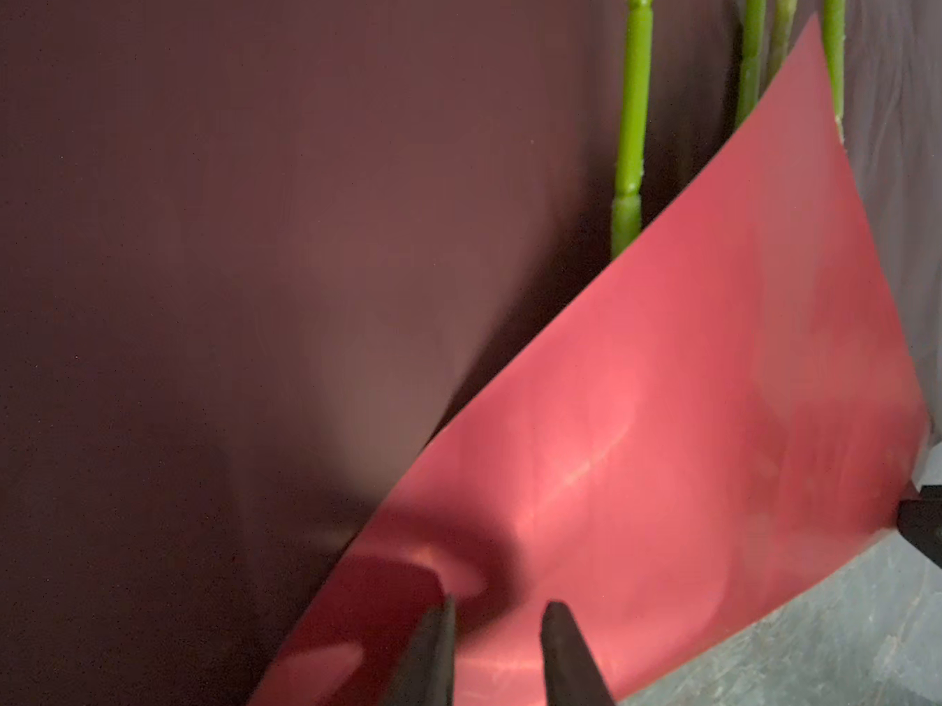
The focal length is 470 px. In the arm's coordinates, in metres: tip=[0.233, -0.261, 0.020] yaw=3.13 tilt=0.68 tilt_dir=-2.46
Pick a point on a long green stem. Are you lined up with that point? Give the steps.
Long green stem: pixel (628, 100)
Spot straight below the gripper: (472, 631)
Error right in the picture ≈ 0.038 m
Error up in the picture ≈ 0.104 m
Picture right, in the arm's axes = (cos(yaw), sin(yaw)) = (cos(3.13), sin(3.13)) = (-1.000, 0.012)
Picture up, in the arm's axes = (-sin(yaw), cos(yaw)) = (-0.012, -1.000)
Move = error right × picture right + error up × picture up = 0.038 × (-1.000, 0.012) + 0.104 × (-0.012, -1.000) = (-0.039, -0.104) m
Goal = tip + move = (0.233, -0.261) + (-0.039, -0.104) = (0.194, -0.365) m
Length of the move = √((-0.039)² + (-0.104)²) = 0.111 m
Lined up (within 0.02 m)? 0.111 ≥ 0.02, so no
